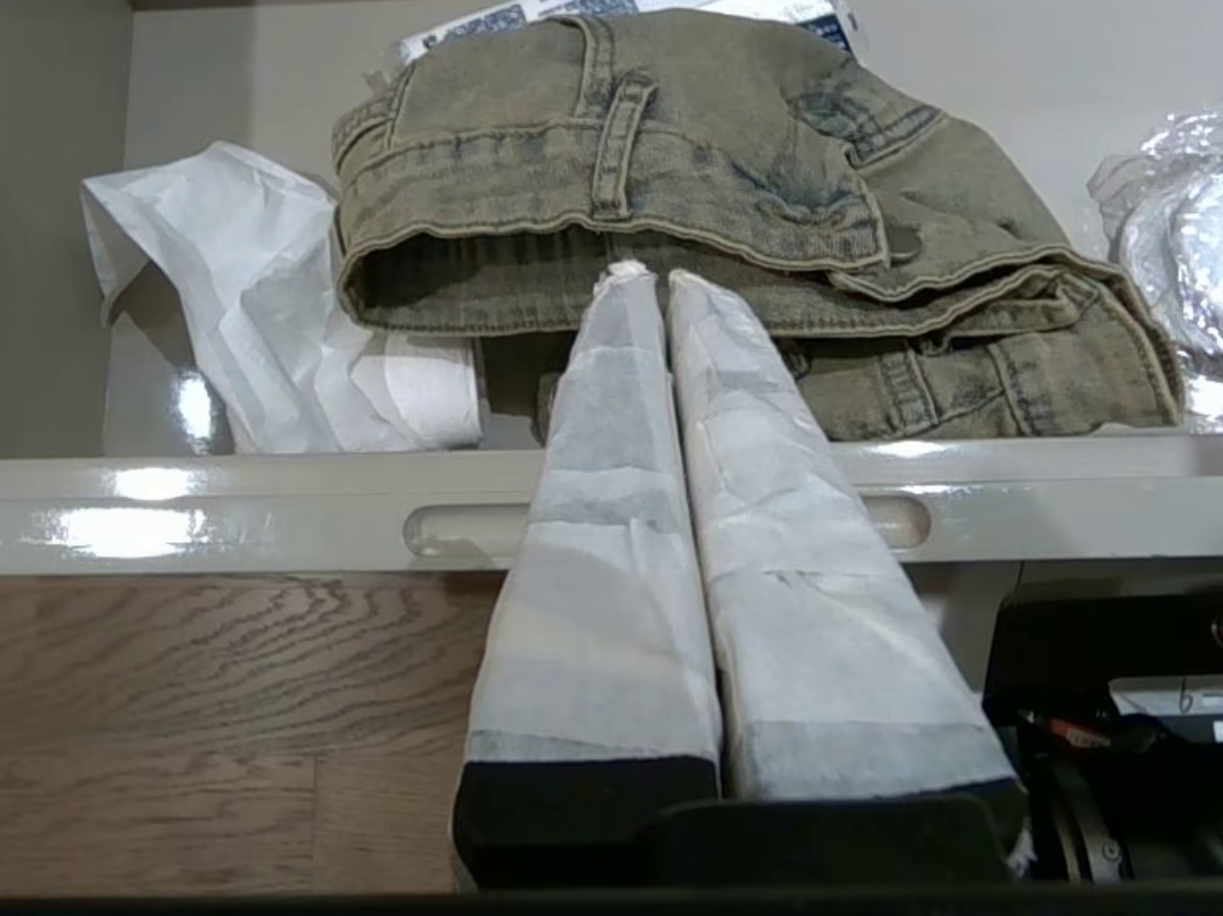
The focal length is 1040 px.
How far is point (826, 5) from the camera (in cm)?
46.5
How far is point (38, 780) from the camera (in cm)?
82.8
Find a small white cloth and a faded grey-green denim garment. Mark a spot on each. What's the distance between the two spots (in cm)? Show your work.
Small white cloth: at (331, 385), depth: about 40.0 cm
Faded grey-green denim garment: at (682, 140), depth: about 32.8 cm
Offset in the image plane: about 15.1 cm
Depth offset = 40.0 - 32.8 = 7.2 cm
Total distance = sqrt(offset in the image plane^2 + depth offset^2) = sqrt(15.1^2 + 7.2^2) = 16.7 cm
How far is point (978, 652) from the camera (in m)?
0.581
